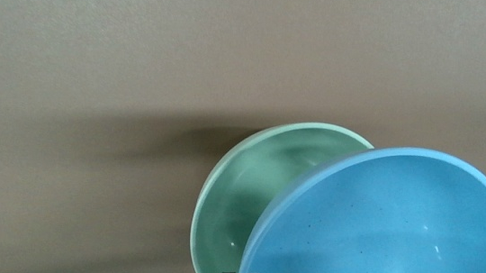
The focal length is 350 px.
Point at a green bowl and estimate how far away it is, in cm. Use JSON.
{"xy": [256, 168], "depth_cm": 23.8}
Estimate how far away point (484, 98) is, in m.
0.299
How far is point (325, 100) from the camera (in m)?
0.254
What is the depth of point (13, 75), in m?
0.193
